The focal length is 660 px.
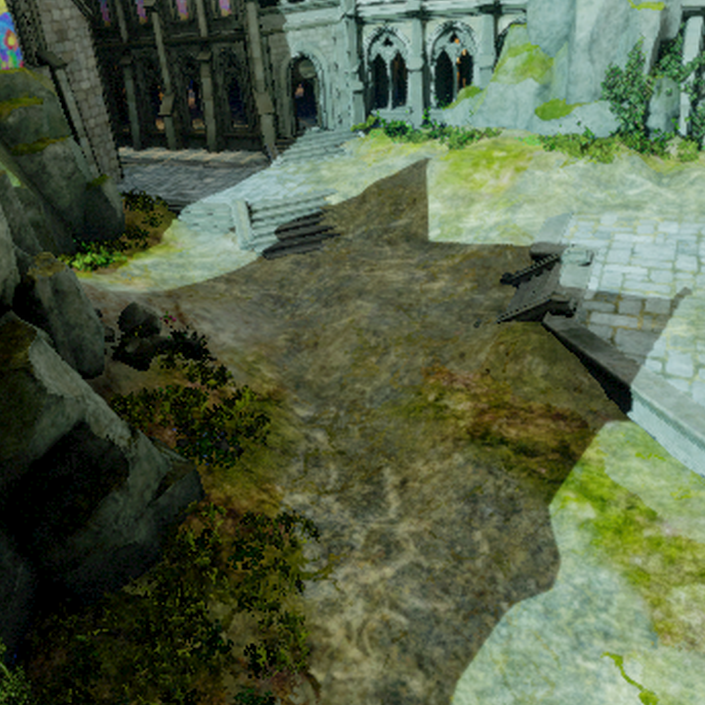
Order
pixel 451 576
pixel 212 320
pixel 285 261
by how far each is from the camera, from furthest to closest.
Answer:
pixel 285 261 > pixel 212 320 > pixel 451 576

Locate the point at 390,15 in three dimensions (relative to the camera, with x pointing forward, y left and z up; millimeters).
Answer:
(28898, -1676, 15560)

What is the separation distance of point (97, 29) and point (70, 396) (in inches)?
1144

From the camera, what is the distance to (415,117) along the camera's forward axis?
30.8m

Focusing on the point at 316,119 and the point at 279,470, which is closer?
the point at 279,470

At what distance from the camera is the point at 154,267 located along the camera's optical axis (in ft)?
71.6

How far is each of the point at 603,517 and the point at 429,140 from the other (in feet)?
67.6

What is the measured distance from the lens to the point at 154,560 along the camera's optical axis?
1187cm

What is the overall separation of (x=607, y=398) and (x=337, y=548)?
682 centimetres

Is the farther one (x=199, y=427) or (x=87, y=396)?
(x=199, y=427)

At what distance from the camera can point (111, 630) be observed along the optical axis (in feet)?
36.5

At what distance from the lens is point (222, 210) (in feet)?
82.6

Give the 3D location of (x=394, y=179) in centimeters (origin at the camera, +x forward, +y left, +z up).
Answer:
(2554, -155, 691)

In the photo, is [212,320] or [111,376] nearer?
[111,376]

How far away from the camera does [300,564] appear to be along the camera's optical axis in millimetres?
12270

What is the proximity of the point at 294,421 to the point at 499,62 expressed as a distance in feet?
64.3

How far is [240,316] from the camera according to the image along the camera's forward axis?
2004cm

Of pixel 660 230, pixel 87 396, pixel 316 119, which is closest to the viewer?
pixel 87 396

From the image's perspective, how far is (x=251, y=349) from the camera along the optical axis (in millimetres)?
18353

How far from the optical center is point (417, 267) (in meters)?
21.9

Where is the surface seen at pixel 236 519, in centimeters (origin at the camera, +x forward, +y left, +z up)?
(1290, 230, -314)

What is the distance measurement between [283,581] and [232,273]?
41.7ft

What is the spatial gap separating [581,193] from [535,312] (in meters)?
8.21
